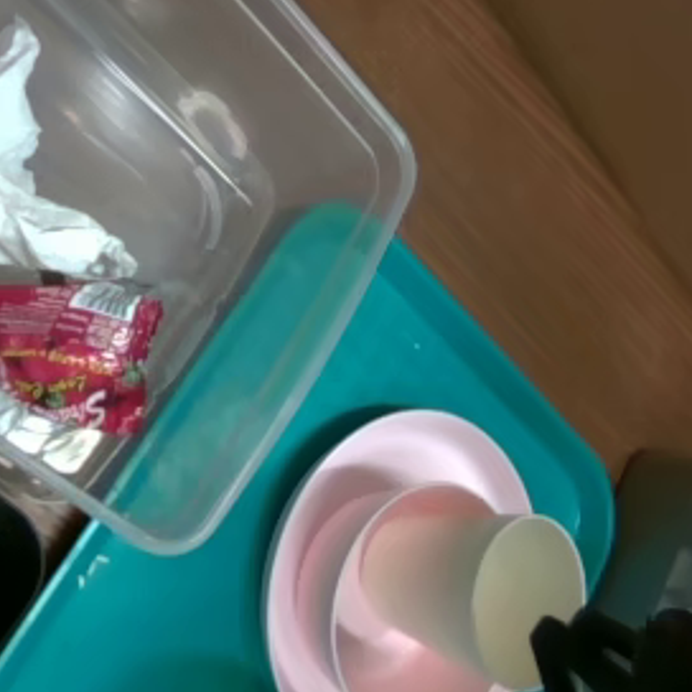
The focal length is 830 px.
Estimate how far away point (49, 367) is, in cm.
30.9
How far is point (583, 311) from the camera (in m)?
0.539
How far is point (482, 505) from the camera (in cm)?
38.5
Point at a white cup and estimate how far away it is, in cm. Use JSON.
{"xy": [469, 576], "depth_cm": 34.1}
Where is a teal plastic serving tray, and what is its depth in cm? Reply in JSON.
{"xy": [128, 680], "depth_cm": 36.2}
